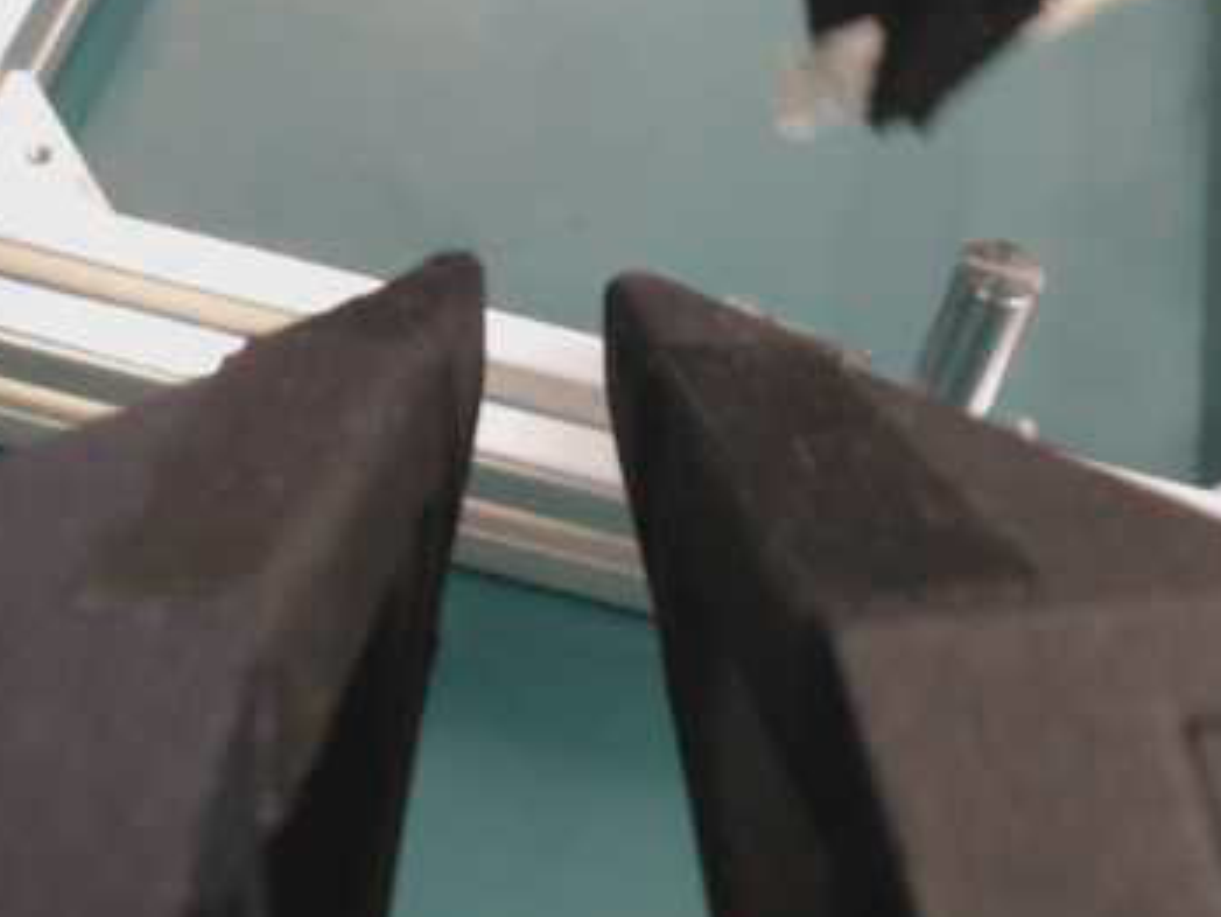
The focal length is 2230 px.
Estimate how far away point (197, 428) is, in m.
0.105
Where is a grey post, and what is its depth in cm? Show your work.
Pixel: (974, 323)
Endpoints: (940, 308), (1021, 341)
Apparent size = √((1021 - 940)² + (341 - 308)²) = 87 px
Real size ≈ 1.2 cm
Distance from the camera = focal length × real size / apparent size = 2230 × 1.2 / 87 = 30.8 cm
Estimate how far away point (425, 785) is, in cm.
33.3
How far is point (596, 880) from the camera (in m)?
0.328
